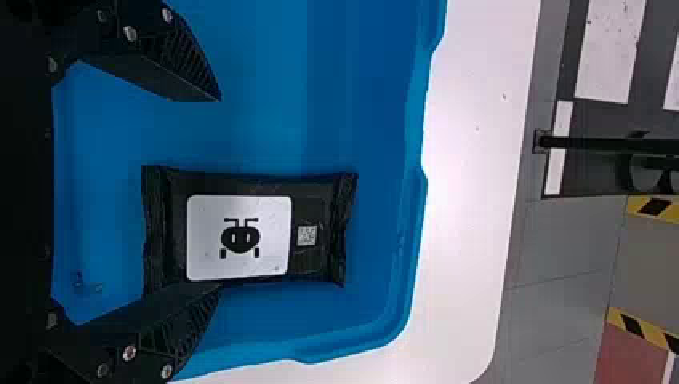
What's the distance between pixel 215,183 and the packet seen at 313,199?
A) 3.4 cm
B) 6.7 cm
=> B
For this image, determine the depth of the packet seen at 313,199.
A) 25.0 cm
B) 11.6 cm
C) 5.4 cm
=> A
How much more depth does pixel 630,143 have than pixel 380,207?
A) 94.1 cm
B) 49.7 cm
=> A
Give me the depth of pixel 532,309.
A) 95.3 cm
B) 56.2 cm
C) 161.7 cm
D) 33.1 cm
=> C
So how far away from us is pixel 215,183 in this picture?
A) 22.5 cm
B) 32.1 cm
=> A
What's the camera depth reading for pixel 596,292?
A) 182.1 cm
B) 263.3 cm
=> A
Please identify which of pixel 569,247 and pixel 276,122 is nearest the camera.
A) pixel 569,247
B) pixel 276,122
=> B
How far is pixel 532,309 located from pixel 630,143?
A) 894.1 cm
B) 185.9 cm
C) 407.7 cm
D) 84.7 cm
=> D
